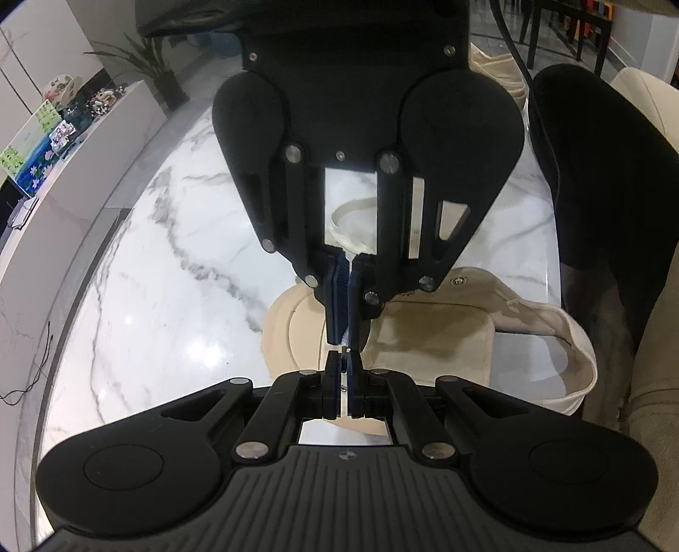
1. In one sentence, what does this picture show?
Black robotic grippers meet tip to tip above a white marble-patterned surface with beige items on it, in an indoor space with a plant in the background.
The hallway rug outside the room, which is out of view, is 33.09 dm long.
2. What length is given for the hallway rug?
33.09 dm
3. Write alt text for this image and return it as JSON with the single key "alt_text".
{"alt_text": "Two black grippers with their tips close together over a glossy white surface with grey veining and beige fabric items."}
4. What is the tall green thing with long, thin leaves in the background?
A plant
5. What is the direct line distance between the beige canvas shoe near (429, 336) and the point near (149, 64) in cm?
The Euclidean distance from the beige canvas shoe near (429, 336) to the point near (149, 64) measures 189.9cm.
